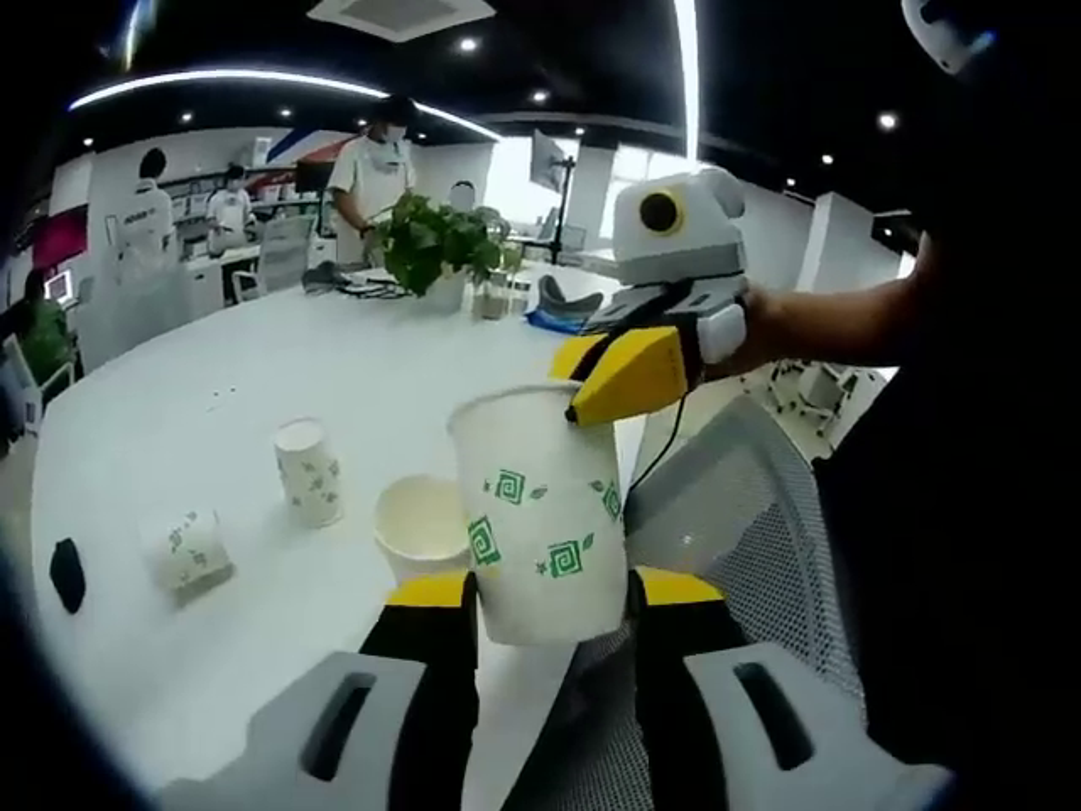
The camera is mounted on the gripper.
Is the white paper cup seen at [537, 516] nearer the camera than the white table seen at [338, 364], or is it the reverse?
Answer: the white paper cup
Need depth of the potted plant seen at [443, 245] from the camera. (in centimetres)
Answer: roughly 74.2 cm
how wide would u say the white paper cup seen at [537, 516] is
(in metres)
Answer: roughly 0.052 m
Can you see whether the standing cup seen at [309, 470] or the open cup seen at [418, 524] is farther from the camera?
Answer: the standing cup
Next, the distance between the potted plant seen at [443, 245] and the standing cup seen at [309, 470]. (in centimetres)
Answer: roughly 64.8 cm
